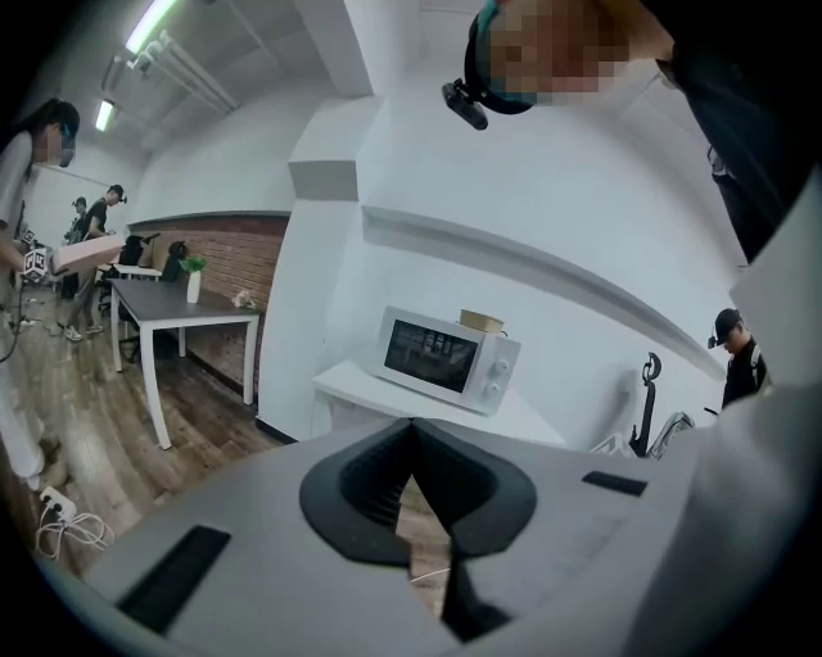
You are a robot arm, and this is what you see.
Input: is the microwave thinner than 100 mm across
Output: no
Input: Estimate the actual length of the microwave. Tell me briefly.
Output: Roughly 421 mm at its longest.
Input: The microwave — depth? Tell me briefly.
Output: Estimated at 572 mm.
